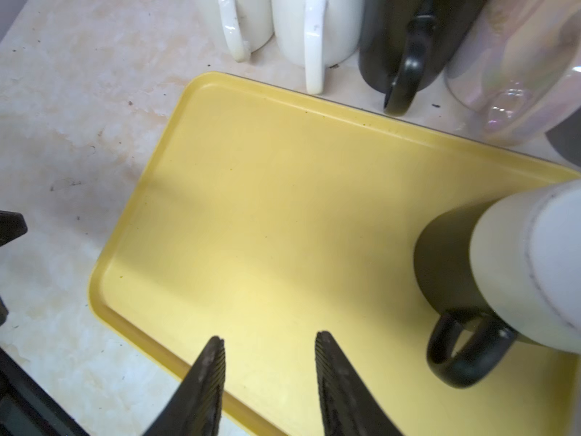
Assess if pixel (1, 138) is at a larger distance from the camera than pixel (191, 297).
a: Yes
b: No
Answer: a
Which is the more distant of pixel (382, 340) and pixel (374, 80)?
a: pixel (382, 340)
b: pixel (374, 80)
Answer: b
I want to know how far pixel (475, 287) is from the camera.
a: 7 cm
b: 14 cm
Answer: b
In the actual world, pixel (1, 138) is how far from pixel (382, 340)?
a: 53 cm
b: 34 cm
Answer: a
